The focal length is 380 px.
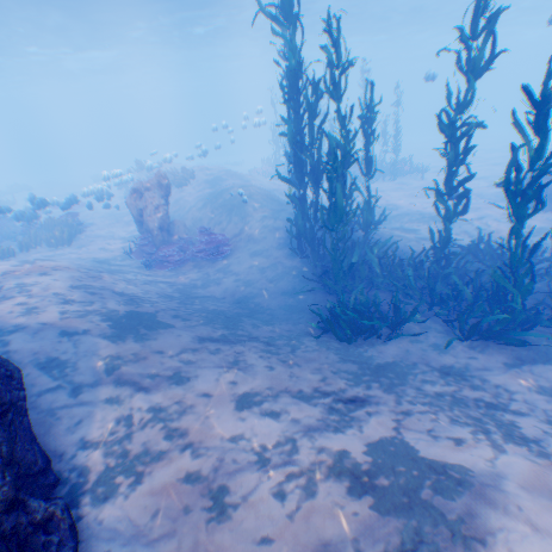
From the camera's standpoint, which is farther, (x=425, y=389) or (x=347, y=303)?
(x=347, y=303)

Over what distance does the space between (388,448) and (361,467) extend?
1.44 feet

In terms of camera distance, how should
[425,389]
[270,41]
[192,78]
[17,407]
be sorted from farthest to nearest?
[192,78] > [270,41] > [425,389] > [17,407]

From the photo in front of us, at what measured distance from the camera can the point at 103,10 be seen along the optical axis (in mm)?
28959

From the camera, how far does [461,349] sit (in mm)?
7291

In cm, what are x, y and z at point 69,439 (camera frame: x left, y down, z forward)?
(250, 199, 438)

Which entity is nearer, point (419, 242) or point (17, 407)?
point (17, 407)

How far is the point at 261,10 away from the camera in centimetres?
956

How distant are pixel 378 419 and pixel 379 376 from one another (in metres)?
1.52

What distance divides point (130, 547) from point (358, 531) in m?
2.04

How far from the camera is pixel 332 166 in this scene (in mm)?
8442

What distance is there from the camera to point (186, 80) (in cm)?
7237

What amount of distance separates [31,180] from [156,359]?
208 feet

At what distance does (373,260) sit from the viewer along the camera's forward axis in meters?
9.96

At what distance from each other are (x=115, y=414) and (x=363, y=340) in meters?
4.90

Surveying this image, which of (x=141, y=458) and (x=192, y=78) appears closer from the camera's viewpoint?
(x=141, y=458)

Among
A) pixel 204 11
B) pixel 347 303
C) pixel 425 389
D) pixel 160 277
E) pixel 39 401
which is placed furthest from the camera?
pixel 204 11

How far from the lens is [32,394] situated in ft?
16.1

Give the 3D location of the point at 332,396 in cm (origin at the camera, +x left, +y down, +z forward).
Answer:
(-78, 170, 524)

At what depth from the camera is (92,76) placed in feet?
187

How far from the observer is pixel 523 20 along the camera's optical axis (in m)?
51.7

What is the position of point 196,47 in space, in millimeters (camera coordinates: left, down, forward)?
(9058, -25420, 44991)

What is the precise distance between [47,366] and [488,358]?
7401mm
